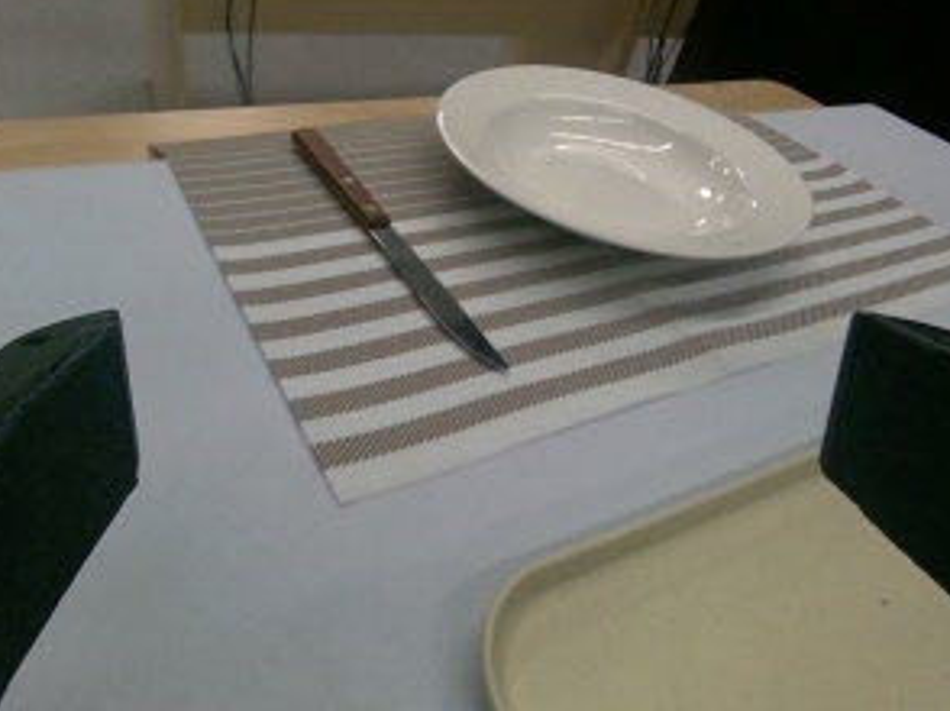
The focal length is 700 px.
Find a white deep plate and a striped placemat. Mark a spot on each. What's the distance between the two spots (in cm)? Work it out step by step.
White deep plate: at (602, 153), depth ≈ 44.8 cm
Striped placemat: at (615, 324), depth ≈ 32.8 cm
Difference across the image ≈ 11.3 cm
Depth difference = 44.8 - 32.8 = 12.0 cm
Straight-line distance = √(difference across the image² + depth difference²) = √(11.3² + 12.0²) = 16.5 cm
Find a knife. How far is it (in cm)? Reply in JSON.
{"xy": [344, 185], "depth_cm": 36.9}
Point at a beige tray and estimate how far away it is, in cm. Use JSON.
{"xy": [744, 605], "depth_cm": 22.2}
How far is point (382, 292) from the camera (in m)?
0.320
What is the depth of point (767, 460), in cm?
27.8
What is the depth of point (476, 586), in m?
0.217
